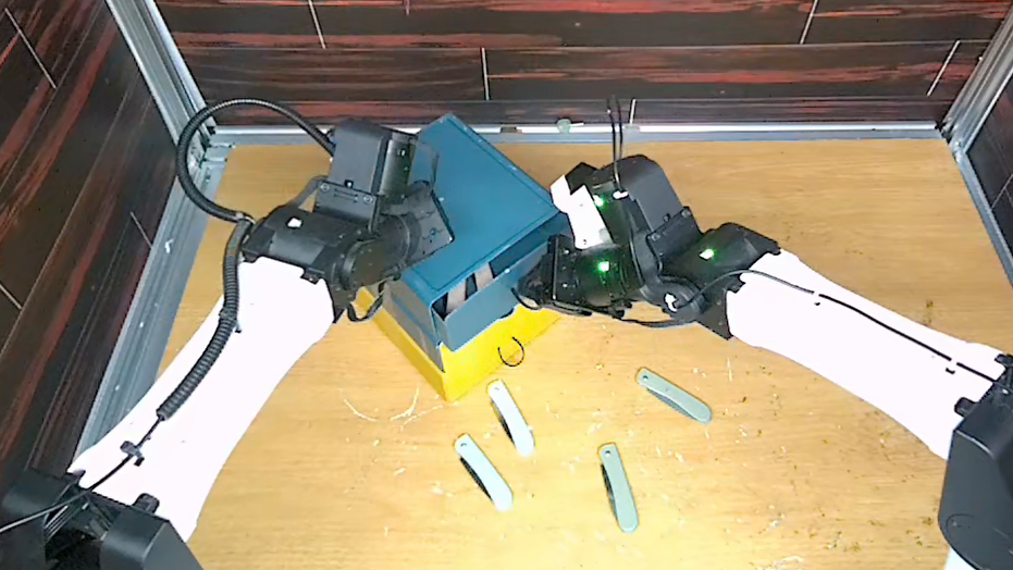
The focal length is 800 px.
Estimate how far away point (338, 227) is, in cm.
57.2
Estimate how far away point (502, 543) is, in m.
0.855
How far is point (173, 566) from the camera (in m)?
0.422
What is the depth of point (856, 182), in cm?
117.8
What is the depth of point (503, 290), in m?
0.833
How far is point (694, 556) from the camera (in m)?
0.853
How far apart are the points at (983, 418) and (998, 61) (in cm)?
83.9
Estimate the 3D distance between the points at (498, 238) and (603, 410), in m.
0.266
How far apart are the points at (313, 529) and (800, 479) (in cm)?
54.1
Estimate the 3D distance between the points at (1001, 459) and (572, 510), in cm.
51.5
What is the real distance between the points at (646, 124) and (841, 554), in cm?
67.5
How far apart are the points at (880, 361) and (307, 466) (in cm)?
65.4
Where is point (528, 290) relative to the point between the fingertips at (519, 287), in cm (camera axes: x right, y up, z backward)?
0.9, -0.1, 2.2
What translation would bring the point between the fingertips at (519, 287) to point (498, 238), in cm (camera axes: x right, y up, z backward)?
-2.1, 5.1, 0.4
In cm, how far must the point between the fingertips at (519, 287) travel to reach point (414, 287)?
11.0
